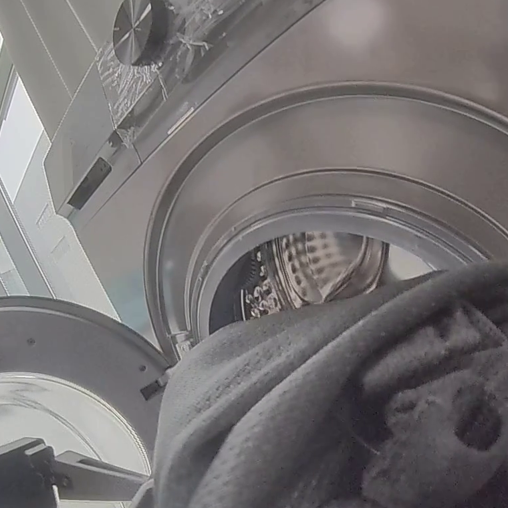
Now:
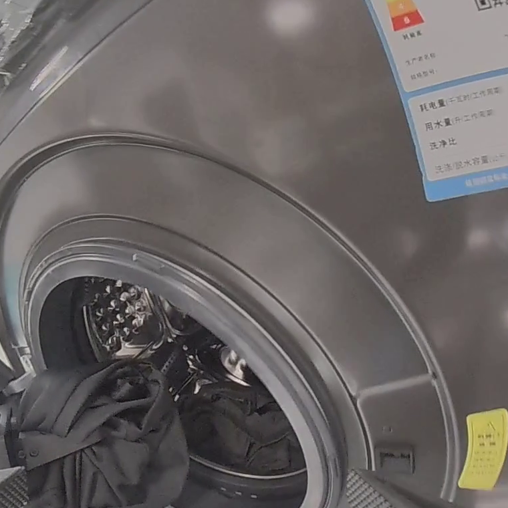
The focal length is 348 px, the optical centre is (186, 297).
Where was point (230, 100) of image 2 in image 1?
[452, 47]
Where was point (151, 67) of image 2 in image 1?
[373, 23]
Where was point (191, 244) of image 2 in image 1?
[412, 183]
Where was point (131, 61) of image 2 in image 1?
[351, 20]
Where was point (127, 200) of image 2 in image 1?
[342, 150]
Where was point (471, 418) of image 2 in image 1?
out of view
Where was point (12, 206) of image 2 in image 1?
[194, 179]
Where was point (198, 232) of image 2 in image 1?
[420, 170]
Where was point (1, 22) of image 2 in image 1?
out of view
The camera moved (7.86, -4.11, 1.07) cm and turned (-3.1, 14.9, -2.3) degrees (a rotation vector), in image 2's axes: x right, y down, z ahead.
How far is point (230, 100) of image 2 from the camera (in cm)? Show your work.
Same point in image 1: (452, 47)
Lens distortion: too large to triangulate
Depth ≈ 12.5 cm
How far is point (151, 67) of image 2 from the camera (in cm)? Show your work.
Same point in image 1: (373, 23)
Lens distortion: too large to triangulate
Depth ≈ 13.5 cm
